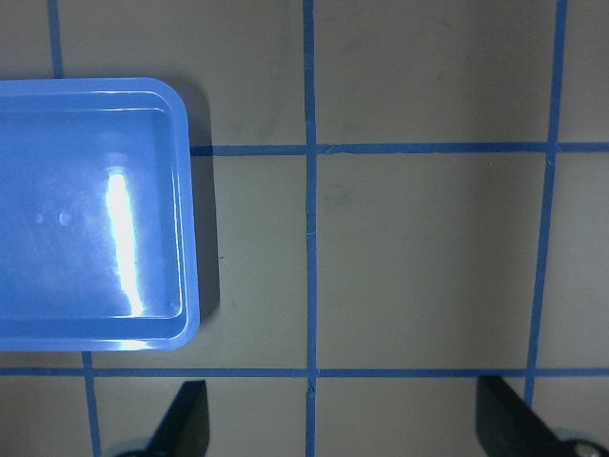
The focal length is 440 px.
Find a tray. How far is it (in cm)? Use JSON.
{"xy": [98, 259], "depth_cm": 46.4}
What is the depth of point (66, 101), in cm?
42.0
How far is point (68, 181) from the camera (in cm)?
44.9
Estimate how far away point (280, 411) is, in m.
0.496
